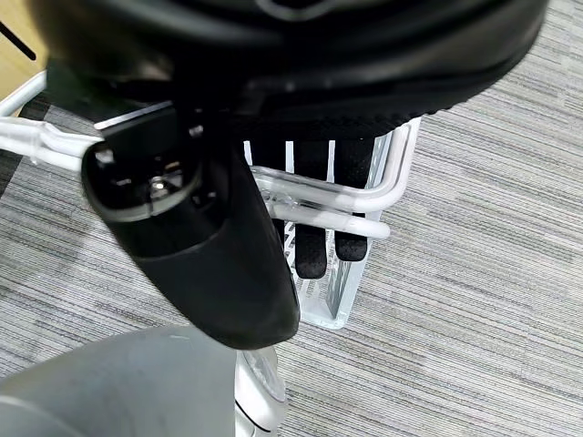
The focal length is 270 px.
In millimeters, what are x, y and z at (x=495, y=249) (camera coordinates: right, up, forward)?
(433, -47, 582)

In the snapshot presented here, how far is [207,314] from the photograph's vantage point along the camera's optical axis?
2.68 inches

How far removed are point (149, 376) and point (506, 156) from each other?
0.788 meters

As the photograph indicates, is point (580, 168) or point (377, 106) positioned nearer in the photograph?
point (377, 106)

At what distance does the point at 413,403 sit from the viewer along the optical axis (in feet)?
1.705

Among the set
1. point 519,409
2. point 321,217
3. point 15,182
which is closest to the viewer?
point 321,217

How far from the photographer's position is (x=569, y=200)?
0.606 meters

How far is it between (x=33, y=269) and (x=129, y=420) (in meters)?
0.669

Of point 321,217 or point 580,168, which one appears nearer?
point 321,217

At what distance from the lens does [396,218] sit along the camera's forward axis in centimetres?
59.8

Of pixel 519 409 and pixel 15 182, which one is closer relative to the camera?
pixel 519 409

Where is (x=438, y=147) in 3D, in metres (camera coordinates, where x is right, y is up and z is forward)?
(0.341, 0.184, 0.635)

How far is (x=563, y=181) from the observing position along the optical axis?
61.7cm

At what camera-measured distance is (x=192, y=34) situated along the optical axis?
38mm

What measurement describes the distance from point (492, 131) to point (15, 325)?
1.117 m

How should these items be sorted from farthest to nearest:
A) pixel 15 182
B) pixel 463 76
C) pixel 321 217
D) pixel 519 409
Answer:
pixel 15 182 → pixel 519 409 → pixel 321 217 → pixel 463 76

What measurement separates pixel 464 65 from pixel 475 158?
28.10 inches

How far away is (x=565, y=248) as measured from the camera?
58.2cm

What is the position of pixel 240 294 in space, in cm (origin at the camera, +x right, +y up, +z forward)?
(-1.2, -1.7, 6.8)

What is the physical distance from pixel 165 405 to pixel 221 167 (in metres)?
0.123

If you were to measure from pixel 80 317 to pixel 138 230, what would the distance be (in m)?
0.669

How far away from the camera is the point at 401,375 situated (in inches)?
20.89

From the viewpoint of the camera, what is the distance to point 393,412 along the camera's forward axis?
20.35 inches
